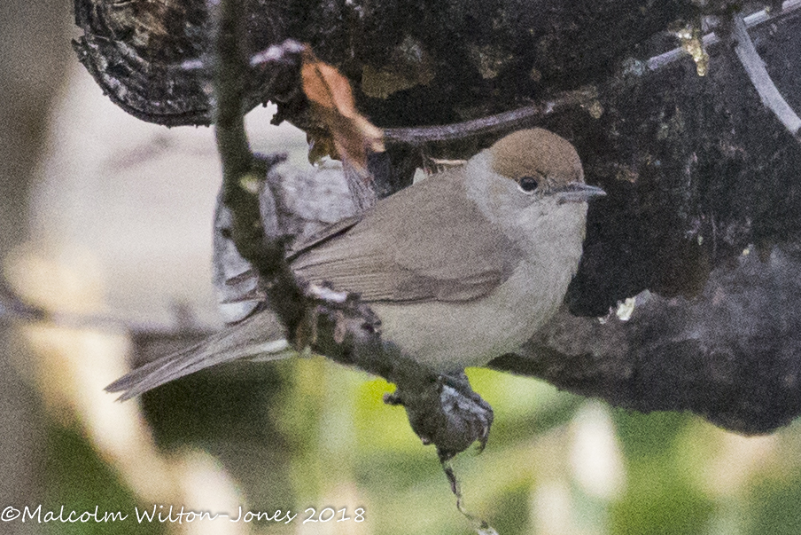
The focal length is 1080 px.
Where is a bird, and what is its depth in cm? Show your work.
Position in the image: (435, 263)
Opposite edges: (109, 390), (602, 195)
Apparent size = sqrt((602 - 109)^2 + (390 - 195)^2) = 530 px
Physical size ≈ 13.3 cm
Depth = focal length * physical size / apparent size = 1080 * 13.3 / 530 = 27.1 cm
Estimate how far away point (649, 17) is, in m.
0.288
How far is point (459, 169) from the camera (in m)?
0.279
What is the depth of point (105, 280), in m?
0.268
